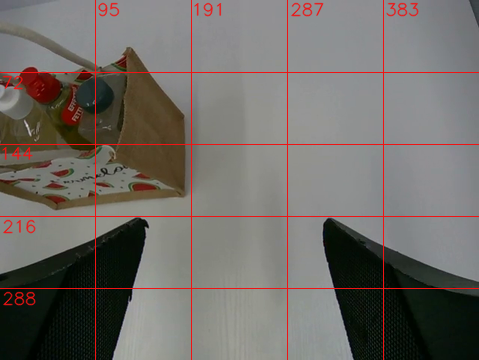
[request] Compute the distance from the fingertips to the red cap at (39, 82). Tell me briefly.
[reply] Looks like 25.4 cm.
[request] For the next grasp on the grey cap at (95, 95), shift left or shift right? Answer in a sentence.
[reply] For the grey cap at (95, 95), it's left.
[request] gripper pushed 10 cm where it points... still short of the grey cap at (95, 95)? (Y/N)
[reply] Y
